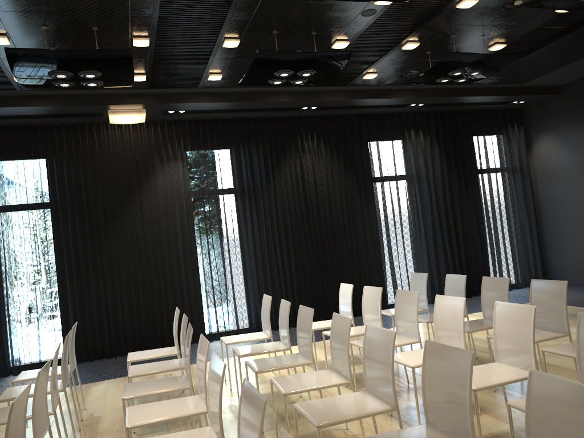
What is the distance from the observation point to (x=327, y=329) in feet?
25.6

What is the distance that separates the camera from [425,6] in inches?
206

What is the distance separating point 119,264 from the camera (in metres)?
7.50

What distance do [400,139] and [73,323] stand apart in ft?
20.0

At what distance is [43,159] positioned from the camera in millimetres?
7235

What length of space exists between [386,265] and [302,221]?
175 centimetres

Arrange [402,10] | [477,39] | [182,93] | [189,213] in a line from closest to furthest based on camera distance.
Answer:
[402,10]
[477,39]
[182,93]
[189,213]

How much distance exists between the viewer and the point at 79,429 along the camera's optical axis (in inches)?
173

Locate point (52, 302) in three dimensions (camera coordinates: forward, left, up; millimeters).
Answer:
(7093, 3355, -1172)

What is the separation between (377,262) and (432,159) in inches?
83.9

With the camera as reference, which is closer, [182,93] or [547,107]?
[182,93]

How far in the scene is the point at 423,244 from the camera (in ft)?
29.7

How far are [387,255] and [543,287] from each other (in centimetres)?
451

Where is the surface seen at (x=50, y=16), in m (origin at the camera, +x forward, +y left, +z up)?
(4.52, 2.16, 1.81)

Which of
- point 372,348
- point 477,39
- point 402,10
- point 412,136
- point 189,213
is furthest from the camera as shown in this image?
point 412,136

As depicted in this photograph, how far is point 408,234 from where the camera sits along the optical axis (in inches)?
352

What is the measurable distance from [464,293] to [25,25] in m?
4.99

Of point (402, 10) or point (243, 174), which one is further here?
point (243, 174)

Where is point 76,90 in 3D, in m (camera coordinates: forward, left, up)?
(6.57, 2.81, 1.66)

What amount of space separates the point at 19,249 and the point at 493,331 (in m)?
6.38

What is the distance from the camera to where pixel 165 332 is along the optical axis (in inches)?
296

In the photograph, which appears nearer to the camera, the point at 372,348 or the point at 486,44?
the point at 372,348

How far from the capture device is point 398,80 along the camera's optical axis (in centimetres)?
771
